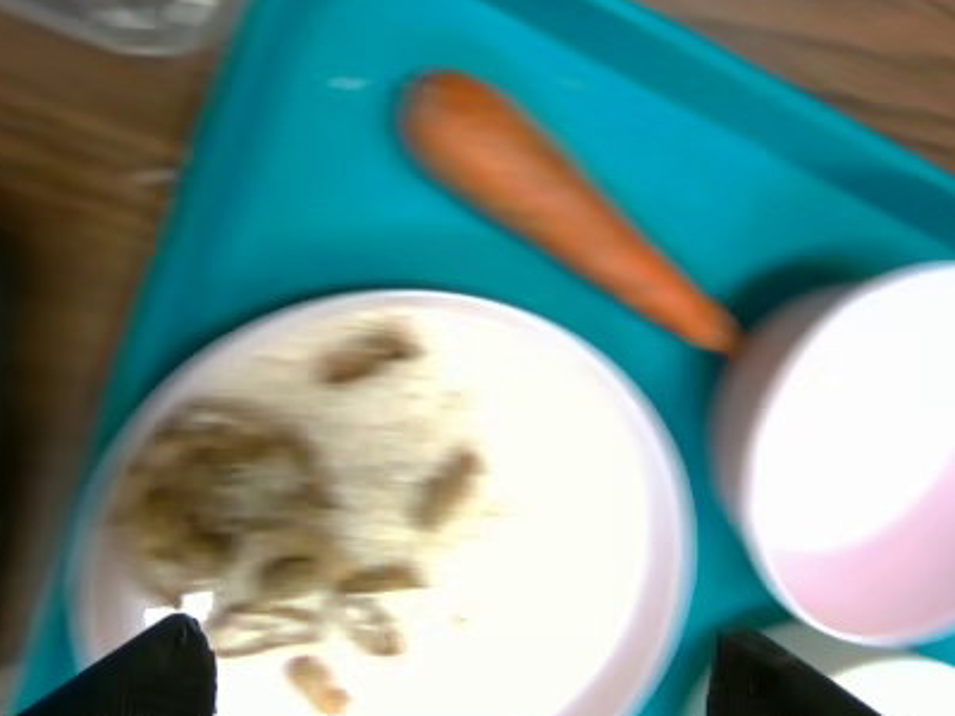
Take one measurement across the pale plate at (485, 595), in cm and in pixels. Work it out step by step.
Real size ≈ 18.3 cm
Opposite edges: (79, 550), (686, 550)
Apparent size = 686 − 79 = 607 px
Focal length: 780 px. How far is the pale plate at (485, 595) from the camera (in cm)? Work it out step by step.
Depth = focal length × real size ÷ apparent size = 780 × 18.3 ÷ 607 = 23.5 cm
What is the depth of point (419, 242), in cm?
23.1
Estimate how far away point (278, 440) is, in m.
0.226
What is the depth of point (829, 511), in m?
0.281
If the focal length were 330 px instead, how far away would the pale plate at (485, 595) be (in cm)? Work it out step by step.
Depth = focal length × real size ÷ apparent size = 330 × 18.3 ÷ 607 = 9.9 cm
